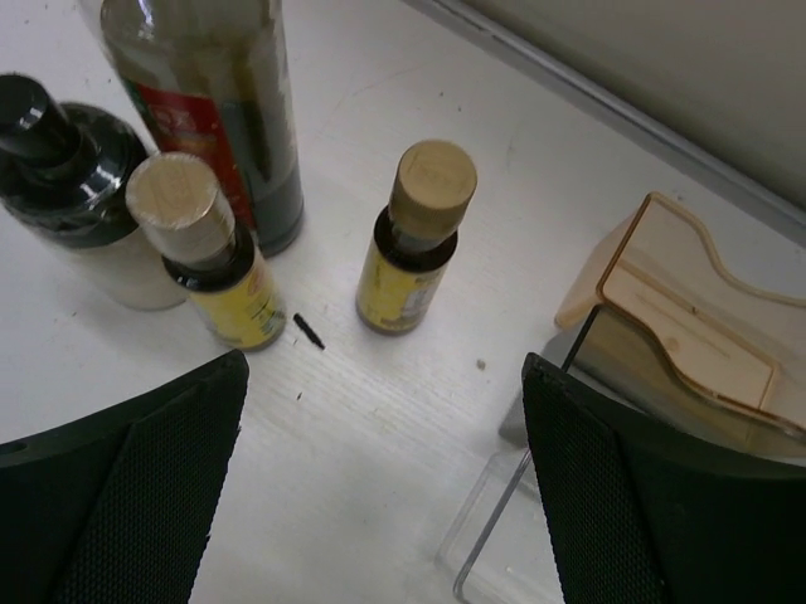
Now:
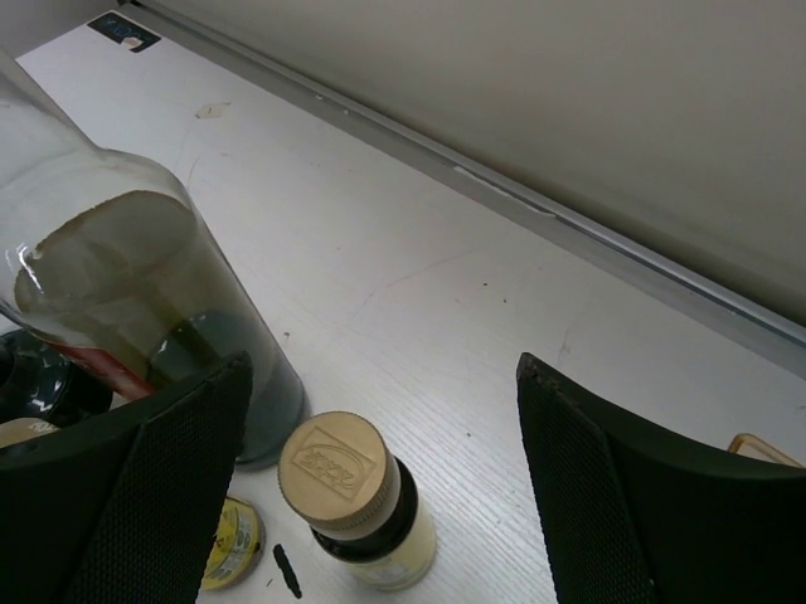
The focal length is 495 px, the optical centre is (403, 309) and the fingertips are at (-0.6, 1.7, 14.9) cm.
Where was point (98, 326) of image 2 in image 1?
[195, 75]
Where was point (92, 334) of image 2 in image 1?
[183, 81]
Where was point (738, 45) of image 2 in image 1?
out of view
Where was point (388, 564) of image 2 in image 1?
[422, 285]
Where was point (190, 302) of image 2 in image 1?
[261, 81]
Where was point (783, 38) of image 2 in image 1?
out of view
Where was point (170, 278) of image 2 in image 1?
[256, 50]
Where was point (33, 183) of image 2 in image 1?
out of view
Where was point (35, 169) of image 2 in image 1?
out of view
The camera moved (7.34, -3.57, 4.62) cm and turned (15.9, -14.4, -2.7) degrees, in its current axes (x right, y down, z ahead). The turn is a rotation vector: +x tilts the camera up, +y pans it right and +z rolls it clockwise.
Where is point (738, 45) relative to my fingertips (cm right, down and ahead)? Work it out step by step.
Match in image 1: out of view, so can't triangulate
Depth ≈ 24.8 cm
Right of the camera ≈ 17.0 cm
Down from the camera ≈ -13.4 cm
From the fingertips = (right, down, depth) − fingertips = (17.0, -13.4, 24.8) − (-0.6, 1.7, 14.9) = (17.6, -15.1, 9.9) cm
Between the fingers? no
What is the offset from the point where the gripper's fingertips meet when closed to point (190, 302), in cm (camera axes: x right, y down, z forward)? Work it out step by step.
Match in image 1: (261, 81)
Lens distortion: small
With the camera's turn undone = (261, 81) rotated by (-15.9, 14.4, 2.7) degrees = (402, 235)
Parallax in x = 402 − 190 = 212 px
Pixels from centre = 402 − 403 = -1 px
Depth = (focal length × move right − pixels from centre × move ahead) / parallax = (495 × 7.34 − (-1) × 4.62) / 212 = (3633.3 − (-4.62)) / 212 = 3637.92 / 212 = 17.2 cm
Right of the camera = (x − centre x) × depth / focal length = (190 − 403) × 17.2 / 495 = -7.4 cm
Down from the camera = (y − centre y) × depth / focal length = (302 − 309) × 17.2 / 495 = -0.2 cm
From the fingertips = (right, down, depth) − fingertips = (-7.4, -0.2, 17.2) − (-0.6, 1.7, 14.9) = (-6.8, -1.9, 2.3) cm
Between the fingers? no
